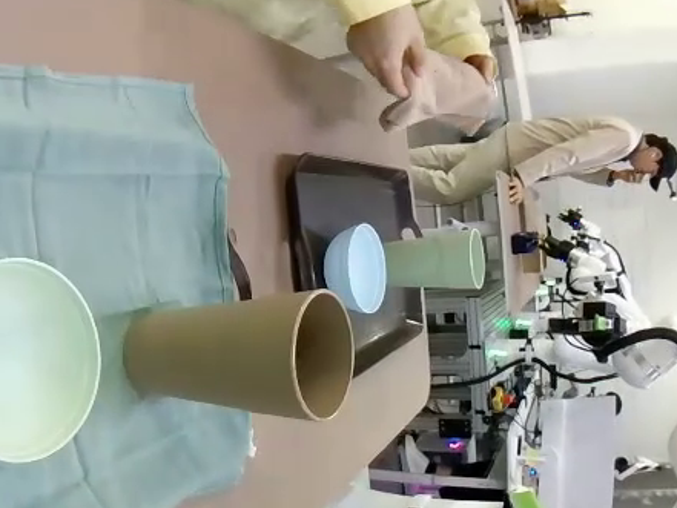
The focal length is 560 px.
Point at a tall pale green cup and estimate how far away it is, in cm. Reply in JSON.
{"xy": [449, 257], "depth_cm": 75.6}
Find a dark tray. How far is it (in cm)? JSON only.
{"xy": [332, 194], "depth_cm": 74.6}
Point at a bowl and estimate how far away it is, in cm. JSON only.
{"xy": [16, 362], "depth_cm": 31.1}
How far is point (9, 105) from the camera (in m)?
0.32
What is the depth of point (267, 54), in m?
0.66
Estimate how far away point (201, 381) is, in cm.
37.9
